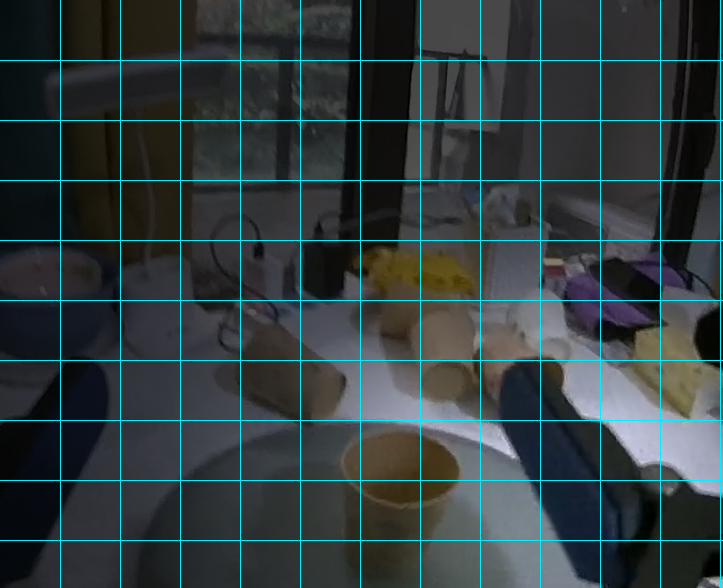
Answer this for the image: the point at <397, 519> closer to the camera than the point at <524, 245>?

yes

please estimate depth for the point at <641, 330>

approx. 25.3 inches

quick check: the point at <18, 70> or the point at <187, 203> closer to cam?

the point at <18, 70>

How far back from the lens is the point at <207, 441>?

approx. 17.6 inches

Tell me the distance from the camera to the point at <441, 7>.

approx. 31.1 inches

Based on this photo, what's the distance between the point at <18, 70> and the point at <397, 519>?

approx. 20.6 inches

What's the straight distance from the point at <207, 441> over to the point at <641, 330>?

approx. 21.2 inches

